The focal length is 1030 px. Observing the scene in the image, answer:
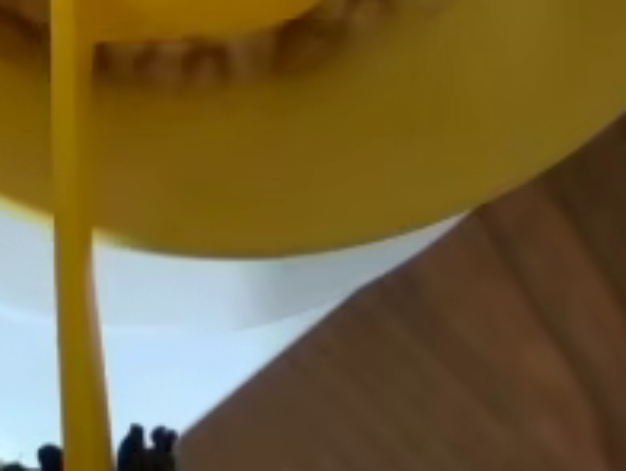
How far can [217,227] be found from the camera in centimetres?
11.5

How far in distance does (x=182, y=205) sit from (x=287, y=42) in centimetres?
3.6

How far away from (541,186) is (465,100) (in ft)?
0.297

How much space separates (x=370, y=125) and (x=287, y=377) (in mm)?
94

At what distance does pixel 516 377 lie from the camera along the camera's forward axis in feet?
0.743

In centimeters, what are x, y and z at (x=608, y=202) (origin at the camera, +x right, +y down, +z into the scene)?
(5.6, -0.7, 22.0)

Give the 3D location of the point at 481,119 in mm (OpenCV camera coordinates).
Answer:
(19, -14, 126)

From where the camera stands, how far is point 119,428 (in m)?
0.183

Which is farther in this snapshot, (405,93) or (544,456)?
(544,456)

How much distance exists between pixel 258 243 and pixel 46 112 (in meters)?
0.032

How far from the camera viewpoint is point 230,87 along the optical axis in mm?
141

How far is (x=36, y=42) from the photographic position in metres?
0.133

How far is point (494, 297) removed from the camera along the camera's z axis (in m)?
0.220

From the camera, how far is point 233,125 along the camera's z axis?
0.134 m

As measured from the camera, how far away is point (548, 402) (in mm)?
230

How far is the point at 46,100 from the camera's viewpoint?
0.125m

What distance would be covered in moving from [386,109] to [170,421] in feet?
0.264

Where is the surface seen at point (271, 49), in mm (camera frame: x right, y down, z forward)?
(-6, -26, 143)

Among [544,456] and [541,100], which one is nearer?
[541,100]

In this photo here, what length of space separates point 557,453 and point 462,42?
124mm
